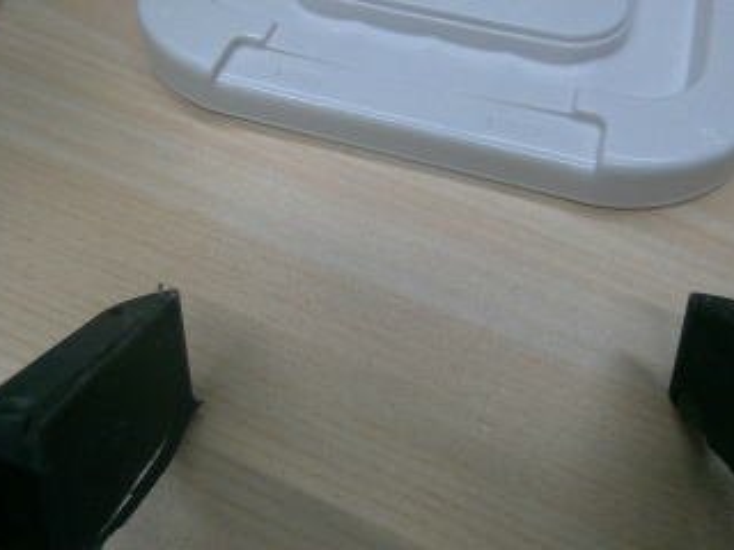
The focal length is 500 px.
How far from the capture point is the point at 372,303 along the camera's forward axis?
106 millimetres

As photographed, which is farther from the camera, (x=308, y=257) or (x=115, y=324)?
(x=308, y=257)

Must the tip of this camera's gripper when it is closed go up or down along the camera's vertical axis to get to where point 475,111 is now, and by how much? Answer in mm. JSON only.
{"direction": "up", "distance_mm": 45}

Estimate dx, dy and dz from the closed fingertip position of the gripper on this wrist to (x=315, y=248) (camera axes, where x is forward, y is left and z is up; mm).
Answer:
(0, 24, 12)

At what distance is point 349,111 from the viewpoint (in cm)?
11.8

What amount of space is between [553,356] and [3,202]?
131 millimetres

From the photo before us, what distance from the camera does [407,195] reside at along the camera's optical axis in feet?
0.387

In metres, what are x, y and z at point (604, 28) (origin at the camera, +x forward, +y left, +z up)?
(0.125, -0.061, 0.064)

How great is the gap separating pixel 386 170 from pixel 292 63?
0.118ft

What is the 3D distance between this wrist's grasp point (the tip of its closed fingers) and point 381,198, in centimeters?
2.7

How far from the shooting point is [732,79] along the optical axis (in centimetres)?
11.6

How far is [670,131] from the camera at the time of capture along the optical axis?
0.356 ft

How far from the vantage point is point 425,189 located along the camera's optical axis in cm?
11.9

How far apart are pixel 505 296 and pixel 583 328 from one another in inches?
0.67

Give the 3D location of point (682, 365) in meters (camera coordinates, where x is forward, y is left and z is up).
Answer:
(0.082, -0.054, -0.015)

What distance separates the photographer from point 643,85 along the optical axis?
0.124m

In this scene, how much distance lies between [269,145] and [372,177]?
2.8cm

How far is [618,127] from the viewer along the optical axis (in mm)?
109

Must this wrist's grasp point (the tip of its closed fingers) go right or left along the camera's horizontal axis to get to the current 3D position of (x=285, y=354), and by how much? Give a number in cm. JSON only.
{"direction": "left", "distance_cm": 2.9}

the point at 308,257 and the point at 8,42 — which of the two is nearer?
the point at 308,257

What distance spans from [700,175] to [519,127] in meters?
0.041

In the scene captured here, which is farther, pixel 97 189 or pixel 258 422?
pixel 97 189

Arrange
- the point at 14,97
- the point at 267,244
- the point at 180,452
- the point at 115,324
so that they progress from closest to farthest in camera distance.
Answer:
1. the point at 115,324
2. the point at 180,452
3. the point at 267,244
4. the point at 14,97

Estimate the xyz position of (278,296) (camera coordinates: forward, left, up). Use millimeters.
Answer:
(107, 19, -5)

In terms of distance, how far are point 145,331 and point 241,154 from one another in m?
0.068

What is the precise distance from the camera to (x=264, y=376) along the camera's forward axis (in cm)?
10.0

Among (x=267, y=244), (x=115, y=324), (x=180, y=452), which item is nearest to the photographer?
(x=115, y=324)
